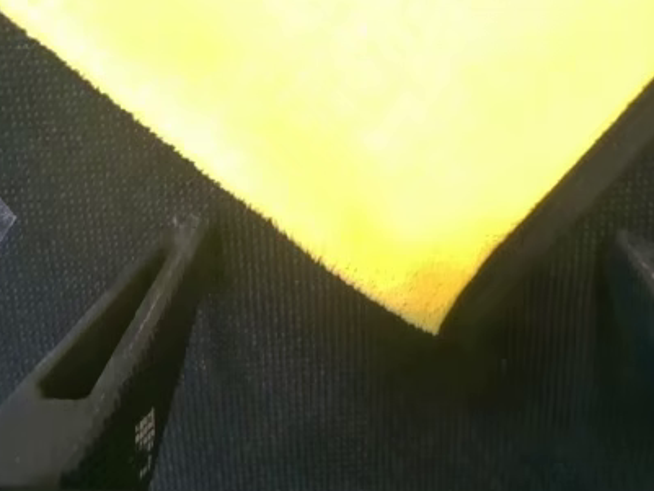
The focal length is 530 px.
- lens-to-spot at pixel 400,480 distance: 13.5 centimeters
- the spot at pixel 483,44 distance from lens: 11.2 centimeters
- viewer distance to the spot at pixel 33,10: 11.9 centimeters
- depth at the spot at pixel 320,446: 13.5 centimeters
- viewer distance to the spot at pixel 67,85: 12.2 centimeters
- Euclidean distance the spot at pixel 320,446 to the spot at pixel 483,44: 10.3 centimeters
